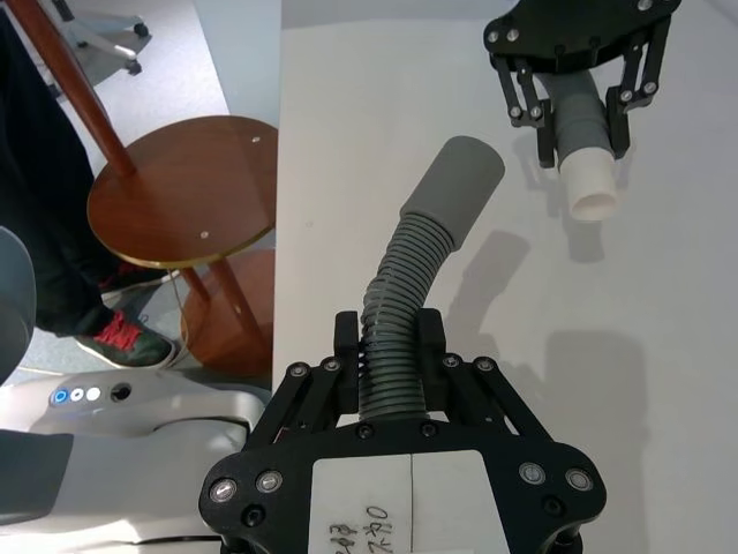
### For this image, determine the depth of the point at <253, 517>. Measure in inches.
approx. 4.0 inches

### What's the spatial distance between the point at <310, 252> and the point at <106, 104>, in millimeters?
approx. 2127 millimeters

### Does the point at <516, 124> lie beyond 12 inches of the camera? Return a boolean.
false

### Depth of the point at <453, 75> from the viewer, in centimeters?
approx. 45.1 centimeters

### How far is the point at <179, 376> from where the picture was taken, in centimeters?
approx. 79.9 centimeters

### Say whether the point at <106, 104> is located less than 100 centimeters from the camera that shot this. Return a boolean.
false

